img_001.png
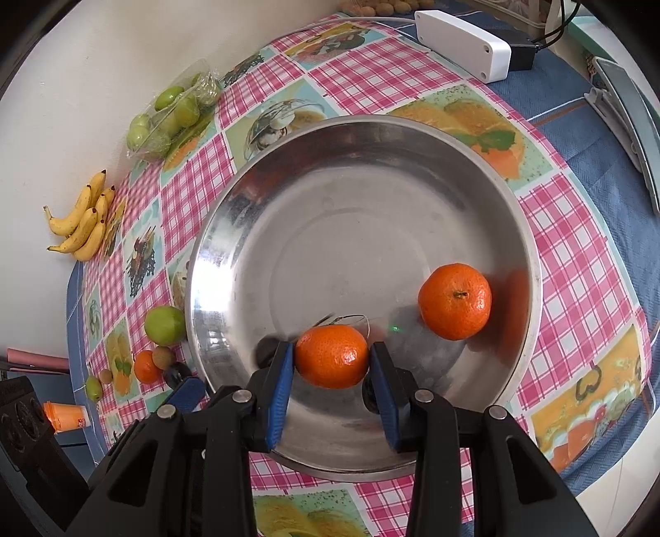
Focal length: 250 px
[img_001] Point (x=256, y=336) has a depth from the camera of 188 millimeters.
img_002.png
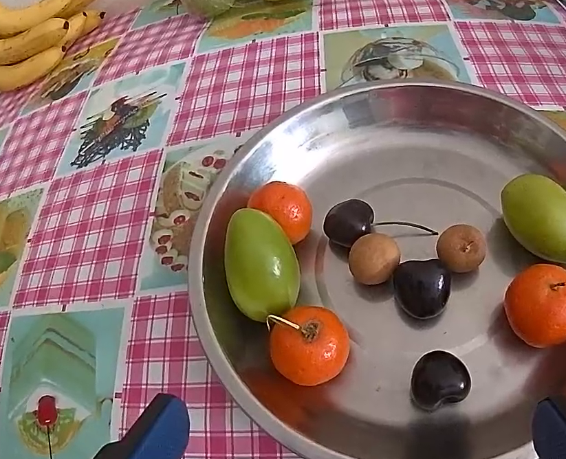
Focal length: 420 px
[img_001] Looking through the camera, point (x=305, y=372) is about 116 millimeters away.
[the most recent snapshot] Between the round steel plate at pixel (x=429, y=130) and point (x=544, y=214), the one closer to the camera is point (x=544, y=214).
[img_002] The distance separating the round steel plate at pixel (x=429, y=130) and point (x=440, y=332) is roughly 139 millimeters.
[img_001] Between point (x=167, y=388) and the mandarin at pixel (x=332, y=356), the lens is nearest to the mandarin at pixel (x=332, y=356).
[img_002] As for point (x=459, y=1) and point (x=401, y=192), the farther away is point (x=459, y=1).
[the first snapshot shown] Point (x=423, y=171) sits 151 millimeters from the camera.
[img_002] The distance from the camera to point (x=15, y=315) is 279 millimeters.
